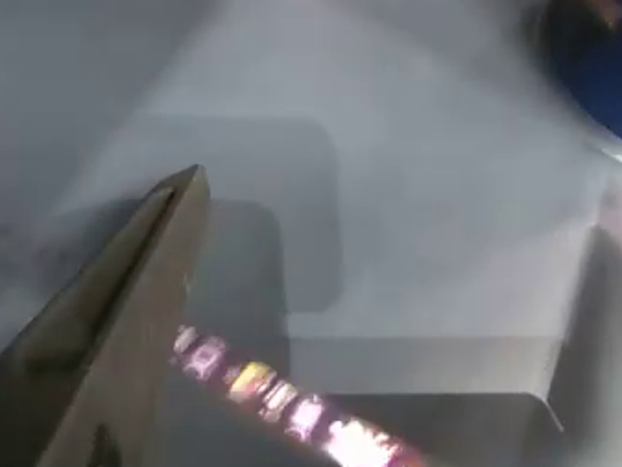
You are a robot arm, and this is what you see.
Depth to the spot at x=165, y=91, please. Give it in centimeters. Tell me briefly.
Around 15.0 centimetres.
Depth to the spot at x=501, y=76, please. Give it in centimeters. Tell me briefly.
Around 14.5 centimetres.
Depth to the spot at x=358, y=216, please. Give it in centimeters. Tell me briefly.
Around 13.6 centimetres.
